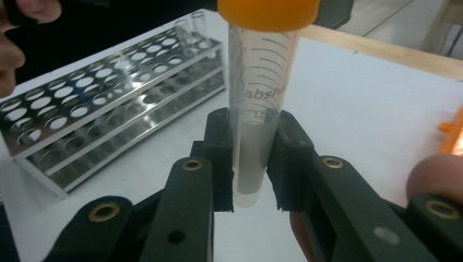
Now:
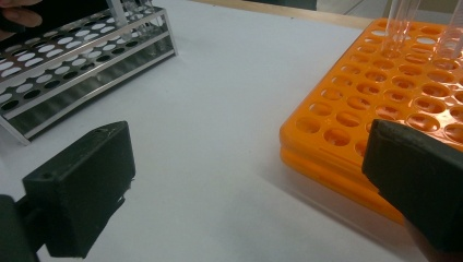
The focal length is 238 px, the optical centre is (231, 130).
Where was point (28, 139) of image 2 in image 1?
[67, 192]
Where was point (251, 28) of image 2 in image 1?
[309, 62]
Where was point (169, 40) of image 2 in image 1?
[221, 75]
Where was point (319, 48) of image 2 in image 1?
[396, 99]
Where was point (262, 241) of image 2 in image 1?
out of view
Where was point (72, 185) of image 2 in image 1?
on the gripper
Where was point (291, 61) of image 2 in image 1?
[364, 115]
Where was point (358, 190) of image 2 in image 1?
out of view
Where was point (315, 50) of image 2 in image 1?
[391, 102]
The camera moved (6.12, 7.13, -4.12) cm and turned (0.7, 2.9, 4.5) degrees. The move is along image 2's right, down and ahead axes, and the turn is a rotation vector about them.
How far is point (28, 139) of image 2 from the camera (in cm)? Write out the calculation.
Match in image 1: (67, 192)
Lens distortion: small
With the camera's turn undone = (67, 192) rotated by (-0.7, -2.9, -4.5) degrees = (54, 211)
Disparity in y = 211 − 139 = 72 px
Pixels from centre = 211 − 130 = 81 px
Depth = (focal length × move down − pixels from centre × move ahead) / disparity = (238 × 7.13 − 81 × (-4.12)) / 72 = (1696.94 − (-333.72)) / 72 = 2030.66 / 72 = 28.2 cm
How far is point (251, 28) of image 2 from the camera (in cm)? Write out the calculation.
Match in image 1: (309, 62)
Lens distortion: small
With the camera's turn undone = (309, 62) rotated by (-0.7, -2.9, -4.5) degrees = (290, 61)
Disparity in x = 290 − 251 = 39 px
Pixels from centre = 290 − 231 = 59 px
Depth = (focal length × move right − pixels from centre × move ahead) / disparity = (238 × 6.12 − 59 × (-4.12)) / 39 = (1456.56 − (-243.08)) / 39 = 1699.64 / 39 = 43.6 cm
